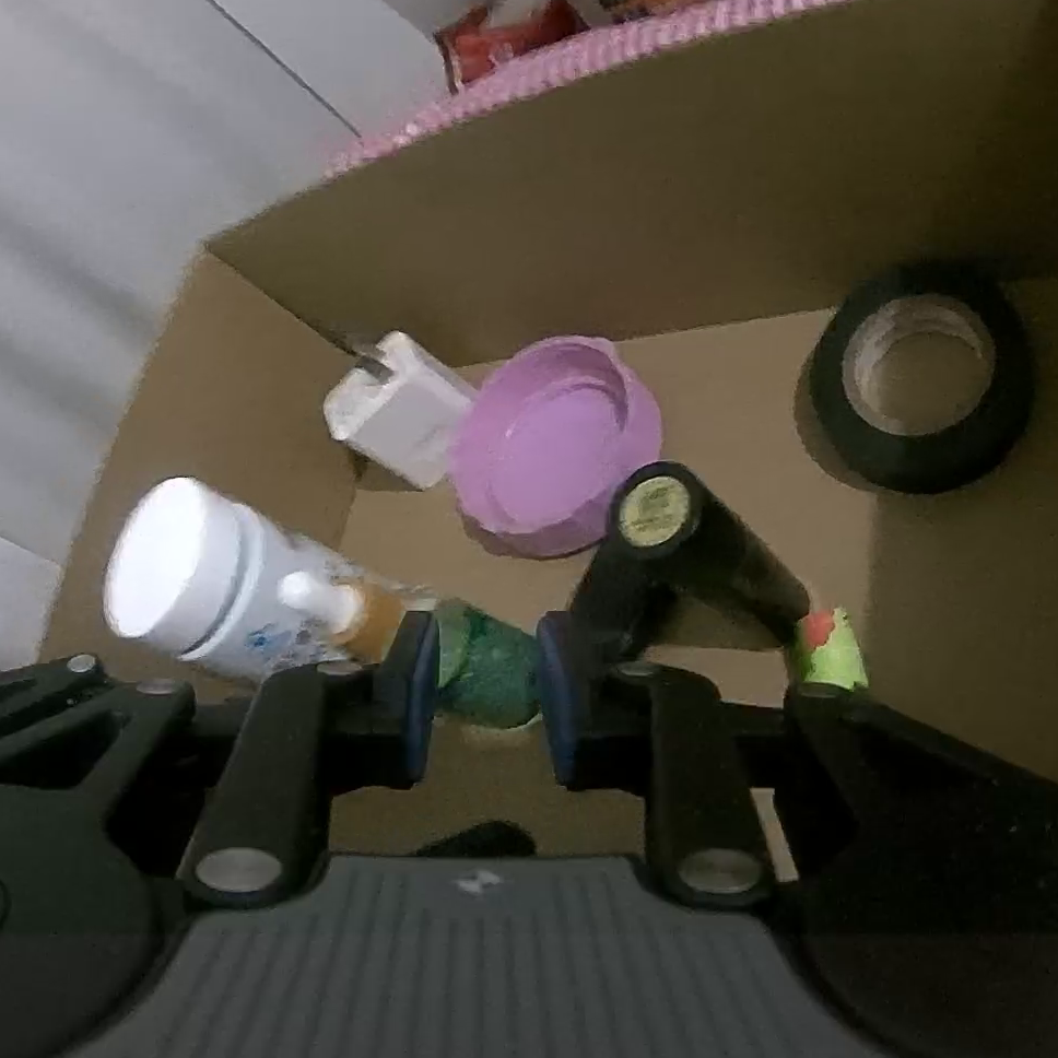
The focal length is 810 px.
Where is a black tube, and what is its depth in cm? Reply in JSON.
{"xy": [732, 571], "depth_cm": 17.0}
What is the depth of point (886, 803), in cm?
6.3
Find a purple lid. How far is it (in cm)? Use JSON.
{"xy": [557, 450], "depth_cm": 27.7}
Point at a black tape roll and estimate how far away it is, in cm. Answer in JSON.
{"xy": [918, 385], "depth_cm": 20.8}
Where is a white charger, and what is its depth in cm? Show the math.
Position in the image: (391, 418)
Endpoints: (371, 461), (434, 358)
Span in pixels = √((434 - 371)² + (461 - 358)²) = 121 px
True span ≈ 4.6 cm
Depth = focal length · true span / span in pixels = 810 · 4.6 / 121 = 30.8 cm
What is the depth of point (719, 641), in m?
0.220
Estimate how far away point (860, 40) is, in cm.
15.9
